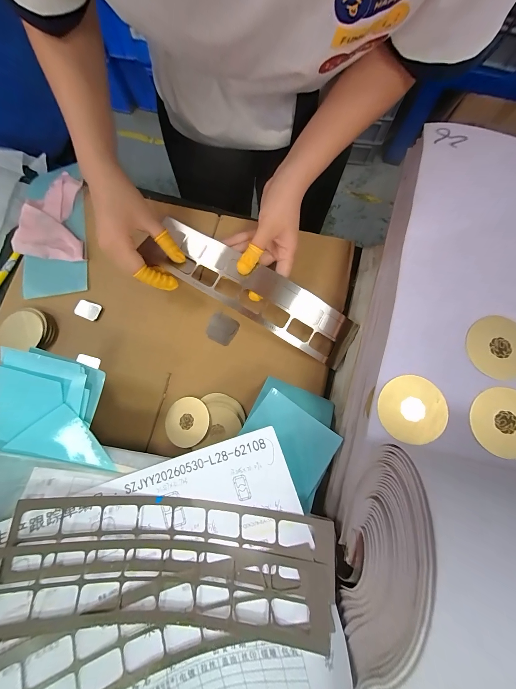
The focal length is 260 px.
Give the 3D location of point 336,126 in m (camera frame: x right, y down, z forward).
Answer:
(0.088, -0.246, 0.292)

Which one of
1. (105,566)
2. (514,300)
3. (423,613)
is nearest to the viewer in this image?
(423,613)

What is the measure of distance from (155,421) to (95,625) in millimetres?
185

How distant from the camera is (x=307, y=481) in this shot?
250mm

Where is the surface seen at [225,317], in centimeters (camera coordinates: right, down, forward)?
(-4.5, -3.8, 36.2)

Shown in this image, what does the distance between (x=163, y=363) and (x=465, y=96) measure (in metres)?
1.590

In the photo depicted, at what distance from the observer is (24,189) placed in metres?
0.421

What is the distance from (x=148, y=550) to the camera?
0.835 ft

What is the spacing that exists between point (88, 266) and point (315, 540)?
0.441 meters

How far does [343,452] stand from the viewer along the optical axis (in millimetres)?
262

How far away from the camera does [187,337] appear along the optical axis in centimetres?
36.5

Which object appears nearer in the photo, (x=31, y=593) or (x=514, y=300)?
(x=31, y=593)

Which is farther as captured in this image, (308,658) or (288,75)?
(288,75)

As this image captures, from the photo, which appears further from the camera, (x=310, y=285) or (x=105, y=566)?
(x=310, y=285)

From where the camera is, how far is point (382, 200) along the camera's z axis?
1.307 m

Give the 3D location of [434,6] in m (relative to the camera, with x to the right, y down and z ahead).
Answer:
(0.144, -0.275, 0.210)

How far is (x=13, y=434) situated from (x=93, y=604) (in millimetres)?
184

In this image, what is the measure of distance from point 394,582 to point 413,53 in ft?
1.434

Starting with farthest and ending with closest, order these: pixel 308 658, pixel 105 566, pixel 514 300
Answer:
pixel 514 300 > pixel 105 566 > pixel 308 658

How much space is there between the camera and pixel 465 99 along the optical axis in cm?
105.8

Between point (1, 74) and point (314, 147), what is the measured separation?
0.571 meters

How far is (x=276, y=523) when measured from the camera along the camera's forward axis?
0.236m

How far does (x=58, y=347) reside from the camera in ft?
1.176
